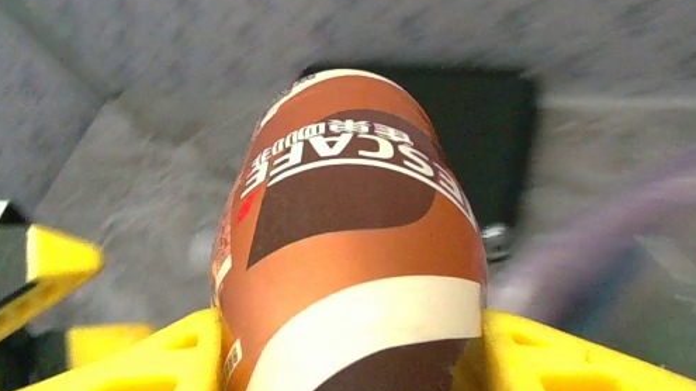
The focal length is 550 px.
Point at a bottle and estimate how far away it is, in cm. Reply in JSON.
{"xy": [349, 266], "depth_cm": 7.8}
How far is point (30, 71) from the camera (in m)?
0.862
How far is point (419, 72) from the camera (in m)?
0.634
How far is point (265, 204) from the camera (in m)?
0.093
